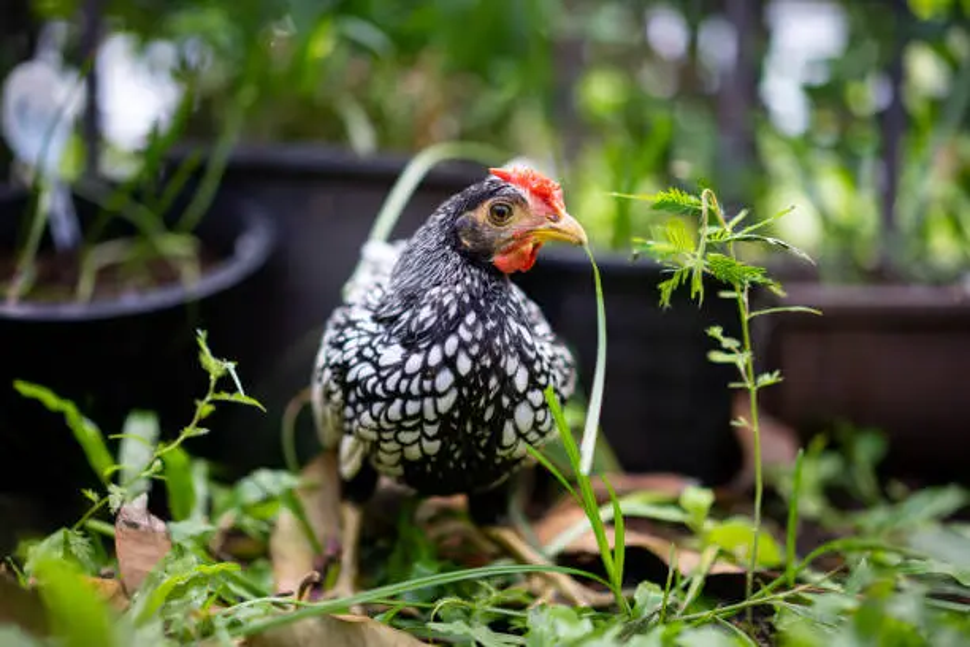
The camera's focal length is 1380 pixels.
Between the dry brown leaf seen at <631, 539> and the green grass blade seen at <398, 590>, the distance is 21 cm.
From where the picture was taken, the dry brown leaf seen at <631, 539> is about 87 cm away.
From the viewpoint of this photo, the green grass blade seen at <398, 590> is 71 cm away.
